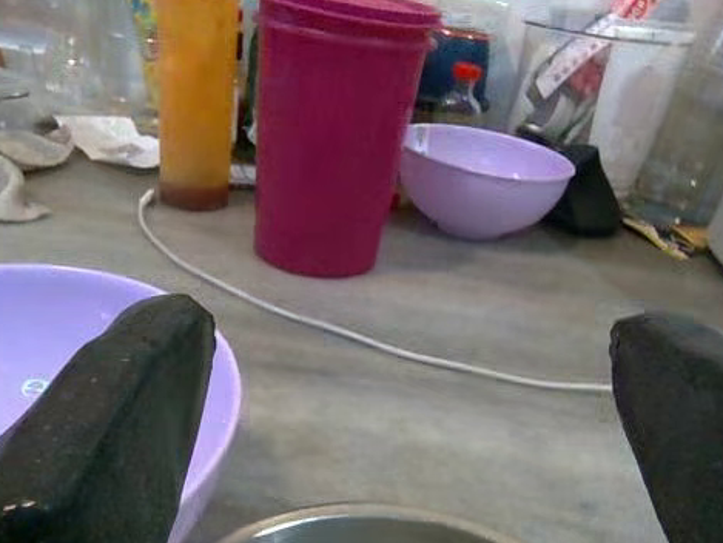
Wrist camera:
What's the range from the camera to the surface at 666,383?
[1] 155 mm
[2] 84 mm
[2]
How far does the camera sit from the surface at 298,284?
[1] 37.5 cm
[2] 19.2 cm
[1]
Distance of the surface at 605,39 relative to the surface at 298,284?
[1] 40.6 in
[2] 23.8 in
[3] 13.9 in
[3]
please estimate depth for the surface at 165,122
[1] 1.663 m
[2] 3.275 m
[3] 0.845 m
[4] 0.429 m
[4]
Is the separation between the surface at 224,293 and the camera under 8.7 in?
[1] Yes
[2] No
[2]
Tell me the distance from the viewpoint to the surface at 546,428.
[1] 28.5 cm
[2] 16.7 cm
[1]
